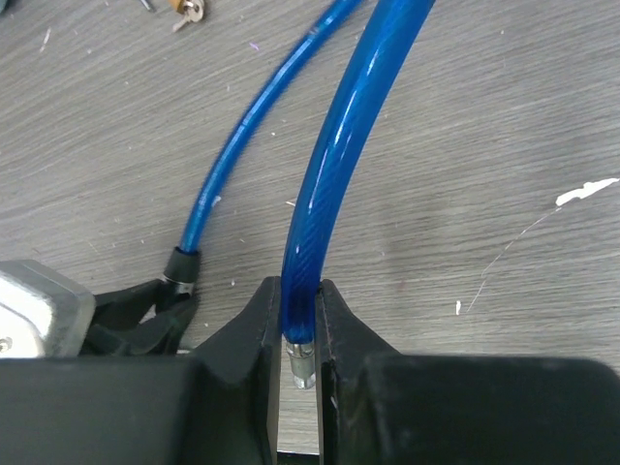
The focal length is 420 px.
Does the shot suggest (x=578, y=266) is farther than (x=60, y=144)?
No

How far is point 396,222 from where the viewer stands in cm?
25.9

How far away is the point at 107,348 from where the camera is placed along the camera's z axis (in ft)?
0.682

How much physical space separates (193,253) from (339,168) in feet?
0.747

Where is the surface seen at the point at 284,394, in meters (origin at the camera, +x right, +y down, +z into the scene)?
(-0.019, 0.117, 0.300)

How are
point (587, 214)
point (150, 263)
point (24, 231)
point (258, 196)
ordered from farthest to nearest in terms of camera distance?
point (24, 231) > point (150, 263) > point (258, 196) > point (587, 214)

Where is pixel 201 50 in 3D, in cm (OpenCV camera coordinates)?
(-8.0, -13.5, 31.0)

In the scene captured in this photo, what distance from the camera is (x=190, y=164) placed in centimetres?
32.1

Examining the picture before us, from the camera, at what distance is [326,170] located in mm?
108

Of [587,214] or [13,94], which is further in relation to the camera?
[13,94]

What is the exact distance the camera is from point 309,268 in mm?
120

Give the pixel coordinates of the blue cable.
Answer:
[336, 165]

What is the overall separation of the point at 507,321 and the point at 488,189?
75mm

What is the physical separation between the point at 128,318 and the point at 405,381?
0.288 m

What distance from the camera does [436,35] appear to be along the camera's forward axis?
242 millimetres

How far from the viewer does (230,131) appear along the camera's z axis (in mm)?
304

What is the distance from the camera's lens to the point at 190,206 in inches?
12.77

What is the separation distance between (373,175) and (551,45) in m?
0.115
